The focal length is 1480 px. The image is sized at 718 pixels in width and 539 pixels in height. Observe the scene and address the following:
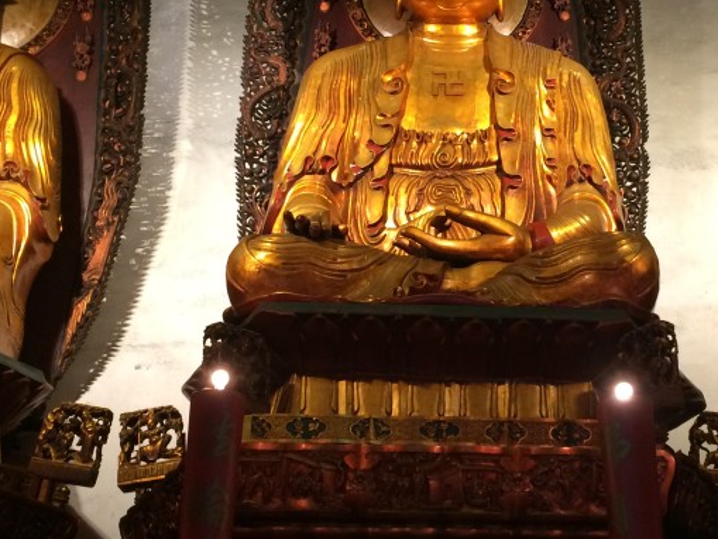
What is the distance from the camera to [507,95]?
14.1 feet

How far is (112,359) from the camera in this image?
14.4 ft

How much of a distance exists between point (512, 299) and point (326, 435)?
0.60m

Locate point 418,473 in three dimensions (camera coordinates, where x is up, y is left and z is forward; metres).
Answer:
(-0.40, -0.12, 2.89)

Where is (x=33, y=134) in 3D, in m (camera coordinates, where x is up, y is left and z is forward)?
(0.39, 0.94, 4.35)

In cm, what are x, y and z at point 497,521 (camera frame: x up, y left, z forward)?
(-49, -27, 286)

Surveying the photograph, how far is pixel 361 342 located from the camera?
10.9 feet

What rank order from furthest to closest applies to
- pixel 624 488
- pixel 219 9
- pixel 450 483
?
pixel 219 9 → pixel 450 483 → pixel 624 488

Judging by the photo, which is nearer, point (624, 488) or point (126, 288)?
point (624, 488)

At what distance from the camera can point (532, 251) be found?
144 inches

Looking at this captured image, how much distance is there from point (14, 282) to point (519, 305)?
4.76 feet

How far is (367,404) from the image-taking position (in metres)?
3.35

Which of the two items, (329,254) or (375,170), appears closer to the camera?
(329,254)

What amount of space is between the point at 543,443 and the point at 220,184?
1988 millimetres

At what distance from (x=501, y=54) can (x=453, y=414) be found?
1477mm

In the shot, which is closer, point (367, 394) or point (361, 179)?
point (367, 394)

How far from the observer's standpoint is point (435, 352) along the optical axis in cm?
333

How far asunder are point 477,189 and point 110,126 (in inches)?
47.9

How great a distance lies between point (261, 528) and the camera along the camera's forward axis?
2.90 meters

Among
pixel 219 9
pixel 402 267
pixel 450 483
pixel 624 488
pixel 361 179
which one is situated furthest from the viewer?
pixel 219 9

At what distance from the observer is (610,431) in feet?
6.76

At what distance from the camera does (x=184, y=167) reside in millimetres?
4701

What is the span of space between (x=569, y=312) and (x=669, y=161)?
1.56m
